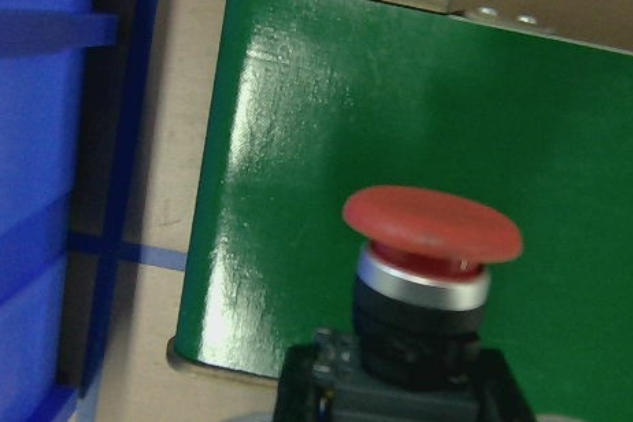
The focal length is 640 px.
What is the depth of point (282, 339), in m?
0.25
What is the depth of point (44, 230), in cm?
28.3
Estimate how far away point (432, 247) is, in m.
0.14
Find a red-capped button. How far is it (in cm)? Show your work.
Pixel: (430, 232)
Opposite edges: (342, 213), (519, 252)
Size in pixels = √((519 - 342)² + (252 - 213)²) = 181 px
True size ≈ 4.3 cm
Depth = focal length × true size / size in pixels = 640 × 4.3 / 181 = 15.2 cm
